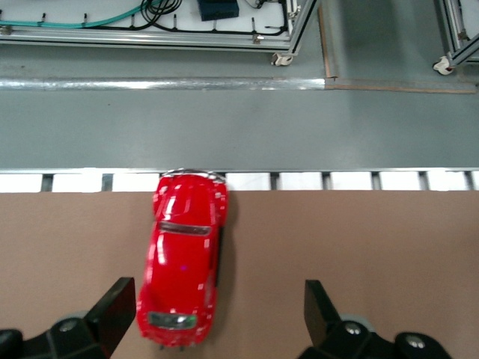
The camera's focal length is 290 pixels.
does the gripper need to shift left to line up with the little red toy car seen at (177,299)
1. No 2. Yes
2.
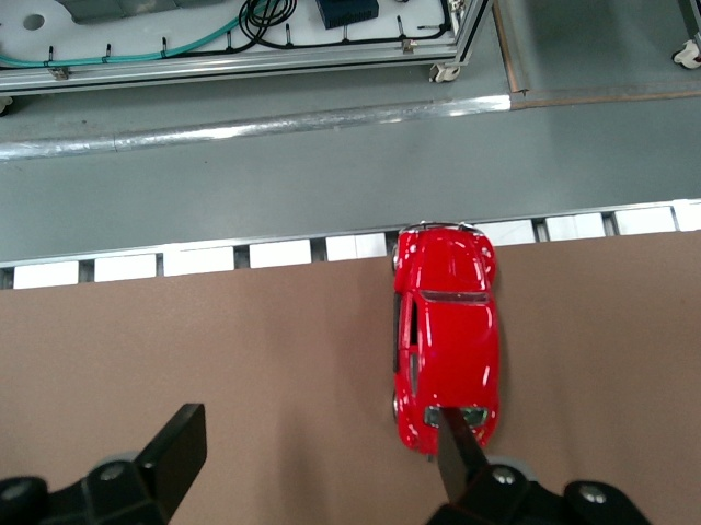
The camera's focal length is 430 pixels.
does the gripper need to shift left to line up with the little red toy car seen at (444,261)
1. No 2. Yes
1.
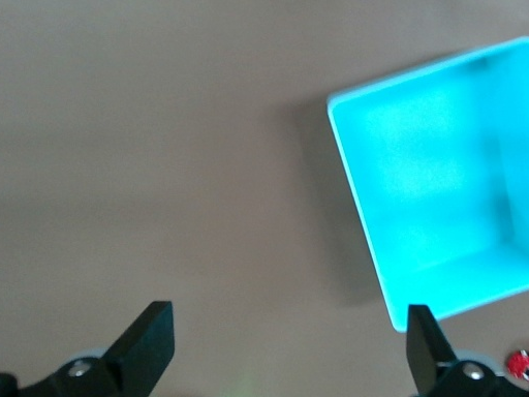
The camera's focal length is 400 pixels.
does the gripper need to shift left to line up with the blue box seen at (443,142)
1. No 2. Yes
1.
